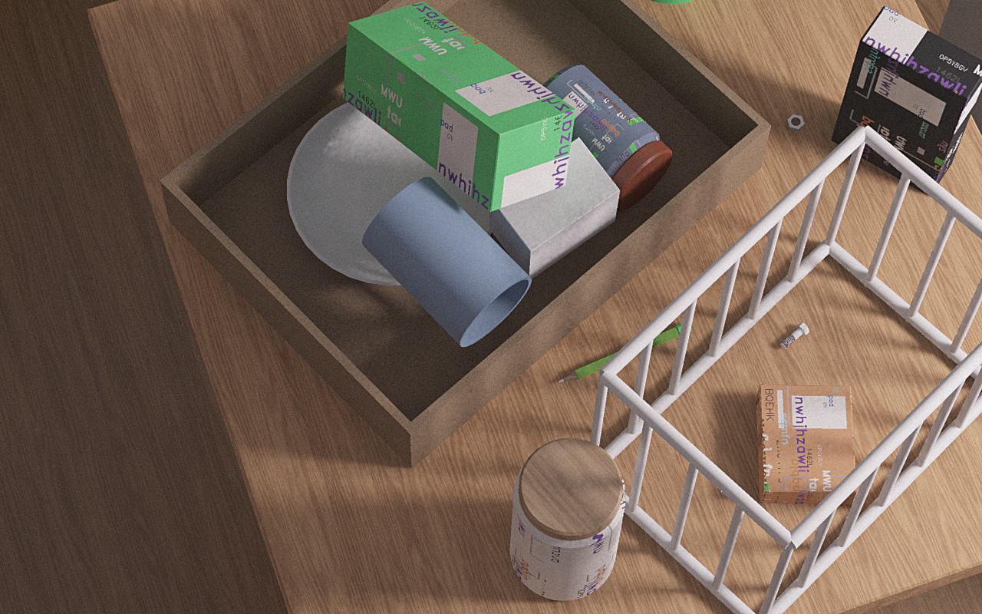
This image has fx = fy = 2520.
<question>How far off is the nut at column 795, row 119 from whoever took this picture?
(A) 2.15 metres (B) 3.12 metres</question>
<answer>(A) 2.15 metres</answer>
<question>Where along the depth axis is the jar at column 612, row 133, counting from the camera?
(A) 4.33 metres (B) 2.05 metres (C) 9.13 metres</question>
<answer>(B) 2.05 metres</answer>
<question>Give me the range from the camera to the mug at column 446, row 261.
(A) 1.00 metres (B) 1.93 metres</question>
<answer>(B) 1.93 metres</answer>
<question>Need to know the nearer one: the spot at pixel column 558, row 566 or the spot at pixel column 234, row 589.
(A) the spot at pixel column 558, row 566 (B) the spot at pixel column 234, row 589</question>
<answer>(A) the spot at pixel column 558, row 566</answer>
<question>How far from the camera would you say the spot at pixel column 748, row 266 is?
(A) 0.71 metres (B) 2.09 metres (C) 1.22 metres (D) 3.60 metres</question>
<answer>(B) 2.09 metres</answer>
